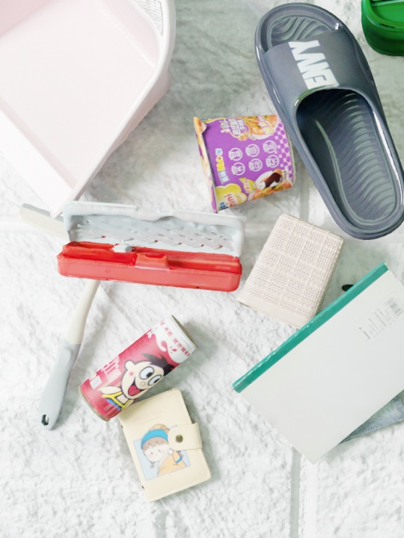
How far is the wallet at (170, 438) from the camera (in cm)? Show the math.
Edges: (149, 397), (182, 490)
Physical size ≈ 11.5 cm
Size in pixels = √((182 − 149)² + (490 − 397)²) = 99 px
Focal length ≈ 690 px
Depth = focal length × physical size / size in pixels = 690 × 11.5 / 99 = 80.2 cm
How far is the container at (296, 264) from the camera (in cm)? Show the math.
Edges: (314, 225), (271, 317)
Physical size ≈ 11.5 cm
Size in pixels = √((314 − 271)² + (317 − 225)²) = 102 px
Depth = focal length × physical size / size in pixels = 690 × 11.5 / 102 = 77.8 cm
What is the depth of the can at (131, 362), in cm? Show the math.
Edges: (90, 407), (186, 331)
Physical size ≈ 14.0 cm
Size in pixels = √((186 − 90)² + (407 − 331)²) = 122 px
Depth = focal length × physical size / size in pixels = 690 × 14.0 / 122 = 79.2 cm
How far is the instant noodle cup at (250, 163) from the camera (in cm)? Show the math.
Edges: (195, 116), (217, 212)
Physical size ≈ 11.2 cm
Size in pixels = √((217 − 195)² + (212 − 116)²) = 98 px
Depth = focal length × physical size / size in pixels = 690 × 11.2 / 98 = 78.9 cm
